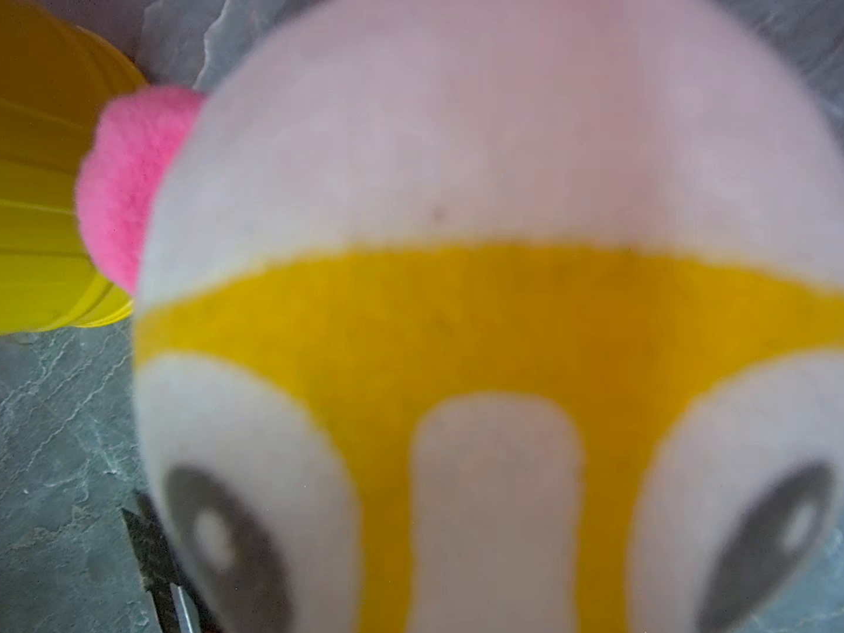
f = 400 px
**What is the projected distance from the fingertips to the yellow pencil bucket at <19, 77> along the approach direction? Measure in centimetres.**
In the gripper's forward direction, the gap from the tips to the yellow pencil bucket at <19, 77> measures 4.5 cm.

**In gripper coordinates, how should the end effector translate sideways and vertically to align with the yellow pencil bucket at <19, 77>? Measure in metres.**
In gripper coordinates, pointing the fingers straight at the yellow pencil bucket at <19, 77> calls for a shift of 0.101 m to the left and 0.097 m up.

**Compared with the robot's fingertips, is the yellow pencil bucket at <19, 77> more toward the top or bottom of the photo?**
The yellow pencil bucket at <19, 77> is closer to the top edge than the robot's fingertips.

